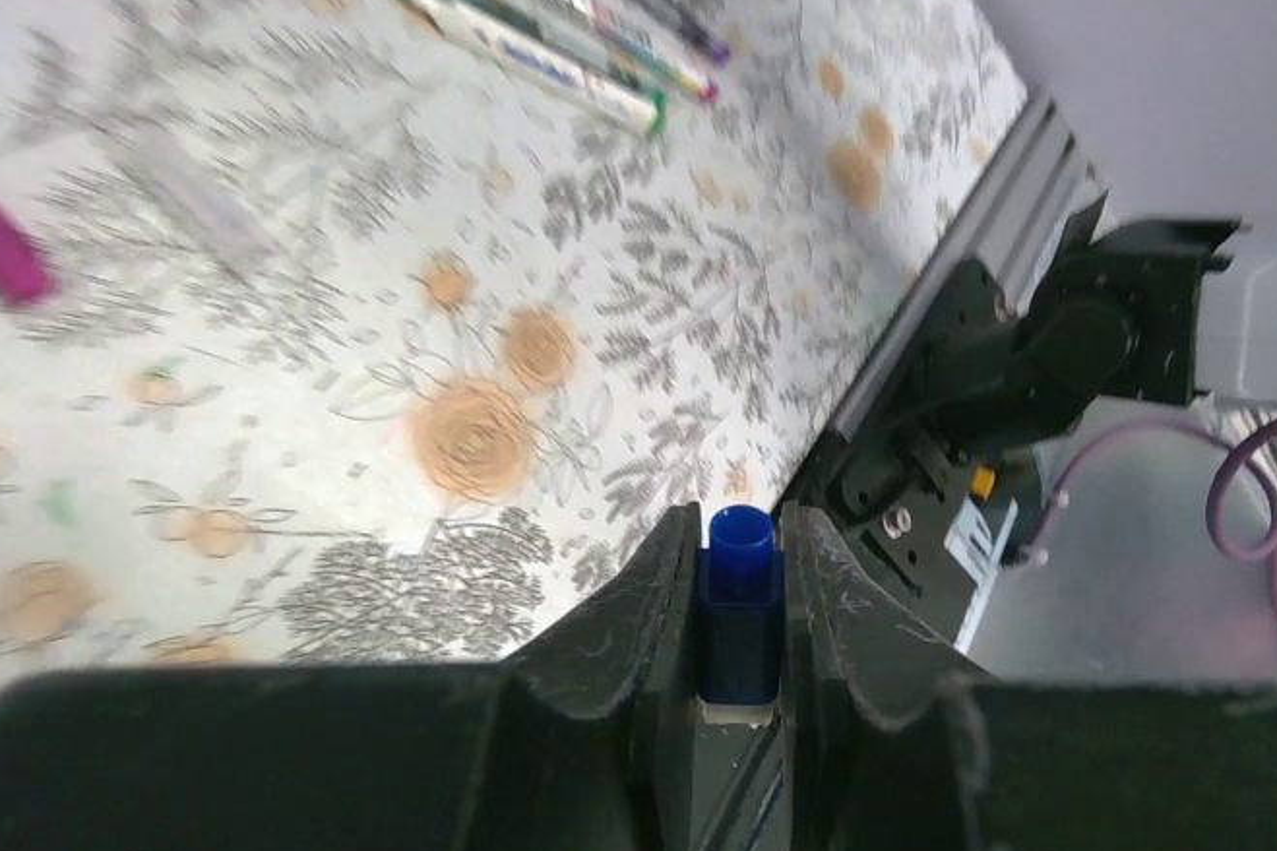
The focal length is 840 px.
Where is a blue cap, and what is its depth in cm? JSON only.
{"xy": [739, 617], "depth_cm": 11.6}
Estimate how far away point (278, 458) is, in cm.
23.6
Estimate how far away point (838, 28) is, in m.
0.465
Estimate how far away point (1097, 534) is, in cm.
52.4
